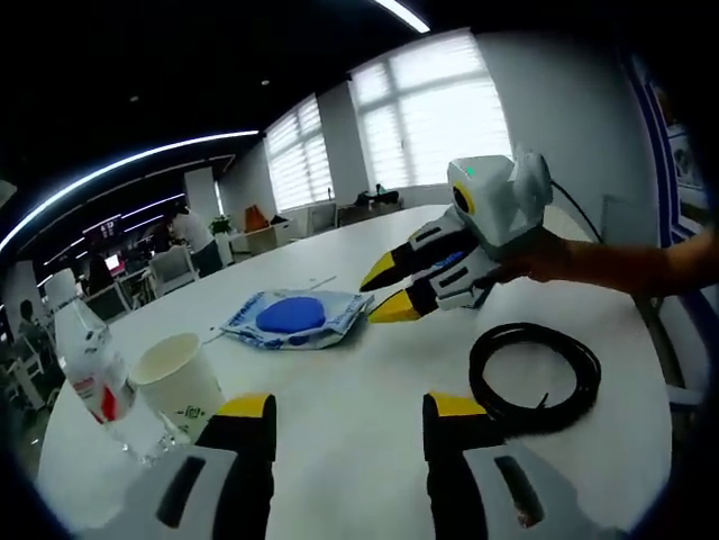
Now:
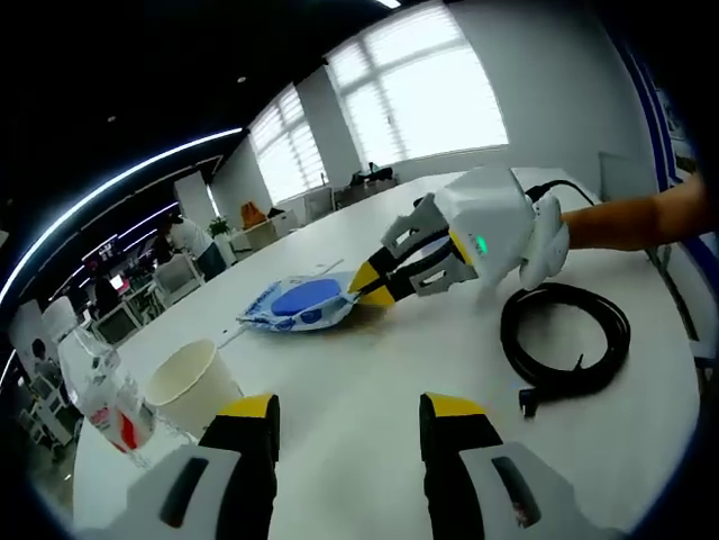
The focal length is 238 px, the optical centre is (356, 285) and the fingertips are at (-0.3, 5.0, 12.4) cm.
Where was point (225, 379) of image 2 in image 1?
[206, 373]
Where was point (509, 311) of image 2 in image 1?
[480, 347]
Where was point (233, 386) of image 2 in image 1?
[213, 381]
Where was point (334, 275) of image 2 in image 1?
[320, 293]
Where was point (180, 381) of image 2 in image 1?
[163, 366]
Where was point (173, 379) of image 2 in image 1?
[157, 363]
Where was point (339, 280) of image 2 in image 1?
[323, 300]
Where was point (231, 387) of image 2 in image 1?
[212, 381]
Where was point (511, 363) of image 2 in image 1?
[476, 397]
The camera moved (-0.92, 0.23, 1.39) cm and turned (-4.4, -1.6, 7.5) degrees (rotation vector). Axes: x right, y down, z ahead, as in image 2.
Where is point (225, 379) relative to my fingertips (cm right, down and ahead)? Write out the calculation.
Same point in image 1: (206, 373)
Lens distortion: too large to triangulate
Estimated depth ≈ 13.7 cm
Right of the camera ≈ -9.0 cm
Down from the camera ≈ 6.5 cm
Offset = (right, down, depth) - fingertips = (-9.0, 6.5, 13.7) - (-0.3, 5.0, 12.4) = (-8.7, 1.5, 1.3) cm
If I closed now, would that point be between the fingertips? no
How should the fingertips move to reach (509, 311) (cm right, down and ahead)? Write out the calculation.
Same point in image 1: (480, 347)
Lens distortion: too large to triangulate
Estimated depth ≈ 18.1 cm
Right of the camera ≈ 13.8 cm
Down from the camera ≈ 2.3 cm
Offset = (right, down, depth) - fingertips = (13.8, 2.3, 18.1) - (-0.3, 5.0, 12.4) = (14.1, -2.7, 5.7) cm
If I closed now, would that point be between the fingertips? no
